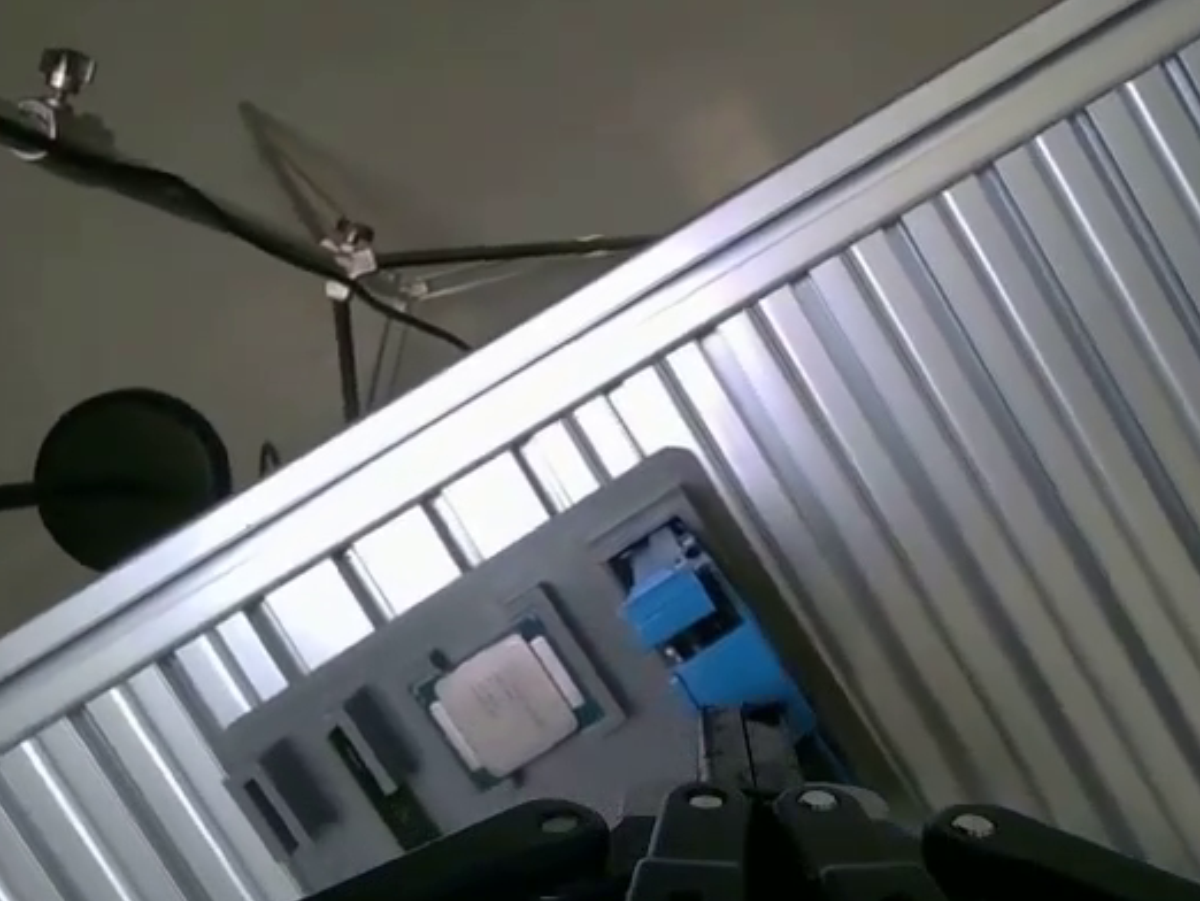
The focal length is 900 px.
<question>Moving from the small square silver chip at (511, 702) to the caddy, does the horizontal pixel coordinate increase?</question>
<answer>Yes</answer>
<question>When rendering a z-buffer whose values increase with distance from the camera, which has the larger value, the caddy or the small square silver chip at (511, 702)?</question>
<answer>The small square silver chip</answer>
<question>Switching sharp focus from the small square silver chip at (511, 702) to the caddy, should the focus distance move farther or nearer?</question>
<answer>Nearer</answer>
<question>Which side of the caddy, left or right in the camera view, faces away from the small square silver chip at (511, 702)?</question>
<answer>Right</answer>
